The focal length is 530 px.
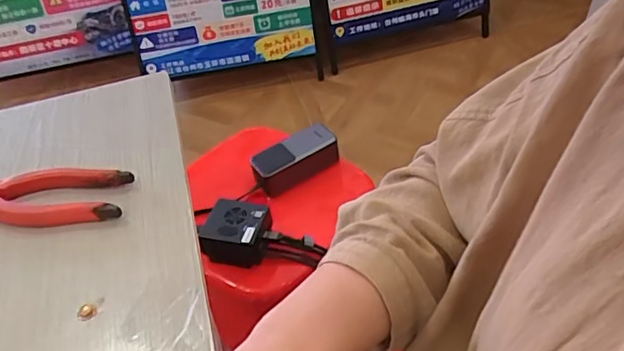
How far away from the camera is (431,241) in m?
0.337

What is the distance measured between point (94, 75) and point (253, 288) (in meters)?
1.621

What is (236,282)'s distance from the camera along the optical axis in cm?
67.0

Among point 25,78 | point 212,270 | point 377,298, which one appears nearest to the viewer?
point 377,298

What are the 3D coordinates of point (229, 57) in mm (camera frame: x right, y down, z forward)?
(-265, -382, 1699)

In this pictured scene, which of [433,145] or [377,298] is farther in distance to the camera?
[433,145]

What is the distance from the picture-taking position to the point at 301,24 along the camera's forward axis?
170.9 cm

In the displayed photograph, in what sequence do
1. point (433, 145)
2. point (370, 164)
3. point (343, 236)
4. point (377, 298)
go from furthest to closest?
point (370, 164) → point (433, 145) → point (343, 236) → point (377, 298)

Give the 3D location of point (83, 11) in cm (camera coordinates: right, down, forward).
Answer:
(-80.7, -58.1, 183.6)

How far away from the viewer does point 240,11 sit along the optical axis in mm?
1663

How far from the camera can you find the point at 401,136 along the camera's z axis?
1.605 meters

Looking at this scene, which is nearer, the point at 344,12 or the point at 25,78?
the point at 344,12

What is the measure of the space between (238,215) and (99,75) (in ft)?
5.175

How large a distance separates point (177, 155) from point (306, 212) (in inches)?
14.64

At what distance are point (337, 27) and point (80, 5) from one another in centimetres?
92.1

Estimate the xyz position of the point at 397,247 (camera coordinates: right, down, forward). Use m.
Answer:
(0.052, 0.044, 0.330)

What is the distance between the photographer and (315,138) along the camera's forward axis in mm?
765

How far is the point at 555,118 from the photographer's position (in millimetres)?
263

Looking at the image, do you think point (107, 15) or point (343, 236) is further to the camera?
point (107, 15)

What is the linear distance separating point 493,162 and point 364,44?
158.9cm

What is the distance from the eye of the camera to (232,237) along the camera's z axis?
659mm

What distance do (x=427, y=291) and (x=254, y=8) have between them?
1500mm

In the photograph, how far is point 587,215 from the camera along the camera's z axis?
0.736 ft
